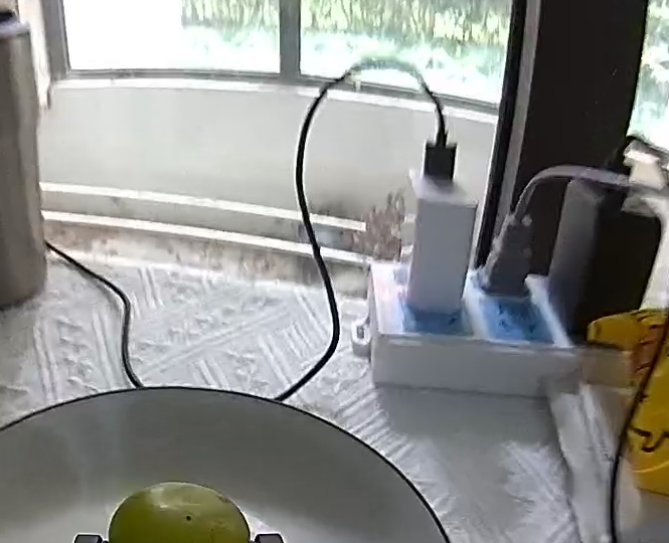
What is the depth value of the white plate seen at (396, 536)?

The white plate seen at (396, 536) sits 7.2 in from the camera.

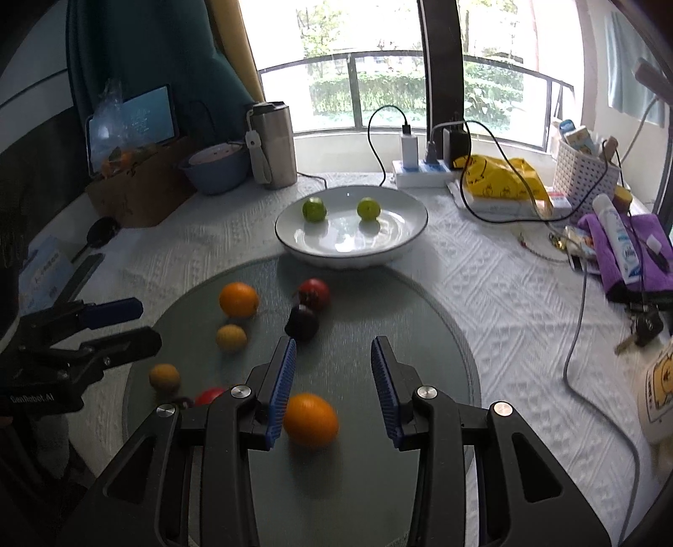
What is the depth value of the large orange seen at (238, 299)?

The large orange seen at (238, 299) sits 8.5 in from the camera.

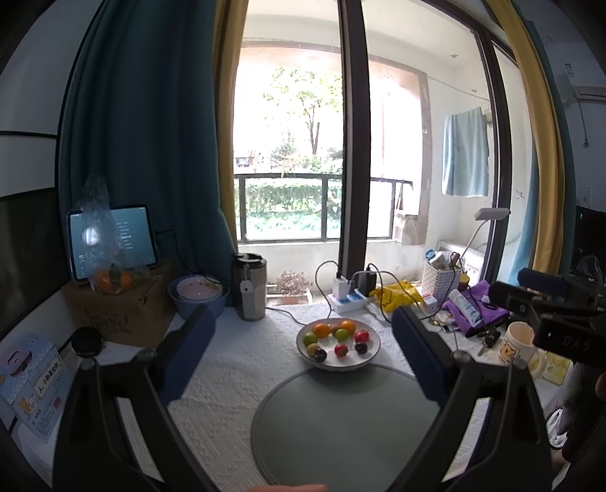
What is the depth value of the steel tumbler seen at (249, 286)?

The steel tumbler seen at (249, 286) sits 20.5 in from the camera.

